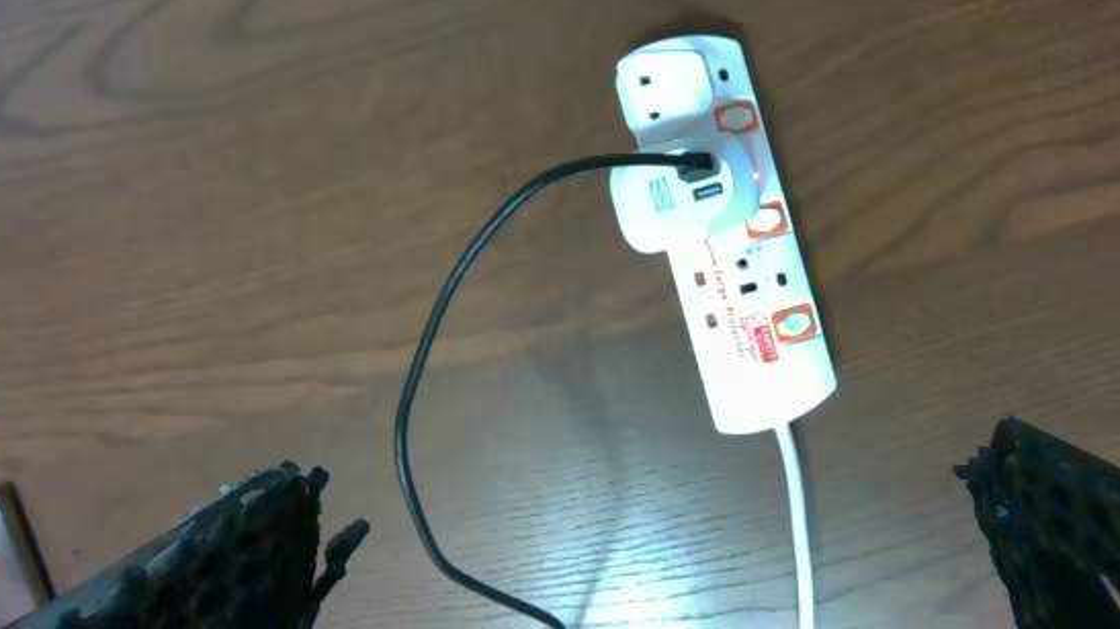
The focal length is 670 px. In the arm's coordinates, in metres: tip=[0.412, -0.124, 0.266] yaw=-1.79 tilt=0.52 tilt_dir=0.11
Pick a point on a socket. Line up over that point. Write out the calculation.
Socket: pixel (734, 281)
Going straight down, the gripper lands at: (710, 355)
Error right in the image ≈ 0.011 m
Error up in the image ≈ 0.037 m
Image right, in the arm's axes = (cos(yaw), sin(yaw)) = (cos(-1.79), sin(-1.79)) = (-0.217, -0.976)
Image up, in the arm's axes = (-sin(yaw), cos(yaw)) = (0.976, -0.217)
Move = error right · image right + error up · image up = 0.011 · (-0.217, -0.976) + 0.037 · (0.976, -0.217) = (0.034, -0.019) m
New position = tip + move = (0.412, -0.124) + (0.034, -0.019) = (0.446, -0.143) m
Length of the move = √(0.034² + (-0.019)²) = 0.039 m
Lined up to begin with (within 0.02 m)? 0.039 ≥ 0.02, so no
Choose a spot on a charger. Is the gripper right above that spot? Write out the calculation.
Charger: pixel (680, 199)
Going straight down, the gripper lands at: (710, 355)
Error right in the image ≈ -0.012 m
Error up in the image ≈ 0.074 m
Image right, in the arm's axes = (cos(yaw), sin(yaw)) = (cos(-1.79), sin(-1.79)) = (-0.217, -0.976)
Image up, in the arm's axes = (-sin(yaw), cos(yaw)) = (0.976, -0.217)
Move = error right · image right + error up · image up = -0.012 · (-0.217, -0.976) + 0.074 · (0.976, -0.217) = (0.075, -0.004) m
New position = tip + move = (0.412, -0.124) + (0.075, -0.004) = (0.487, -0.128) m
Length of the move = √(0.075² + (-0.004)²) = 0.075 m
Lined up (within 0.02 m)? 0.075 ≥ 0.02, so no
